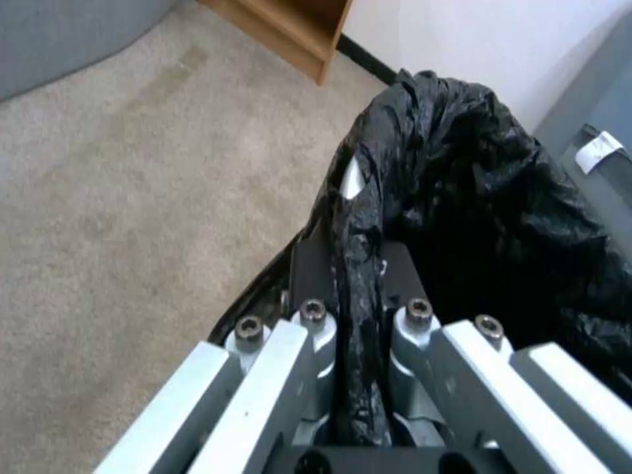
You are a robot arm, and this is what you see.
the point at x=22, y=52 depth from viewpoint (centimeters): 44.2
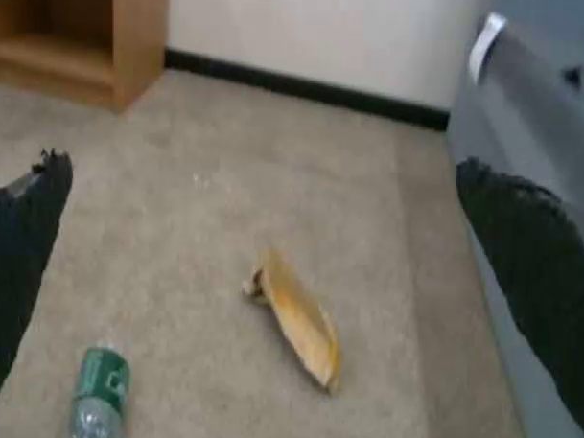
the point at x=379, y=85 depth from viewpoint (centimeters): 130.6
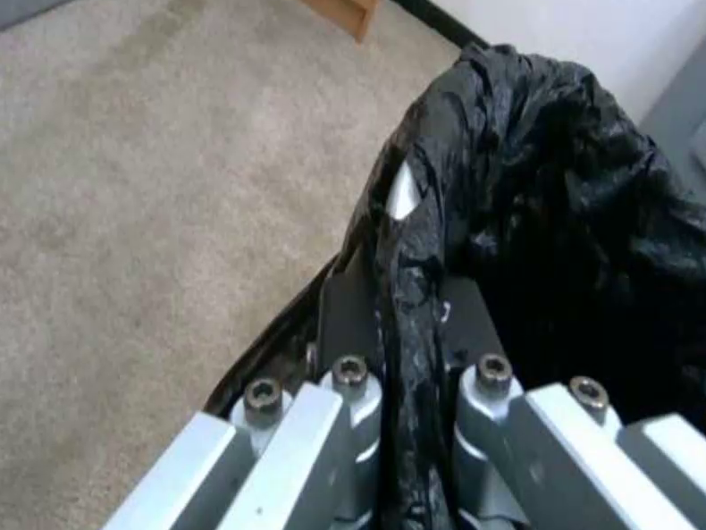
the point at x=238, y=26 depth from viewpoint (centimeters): 76.0
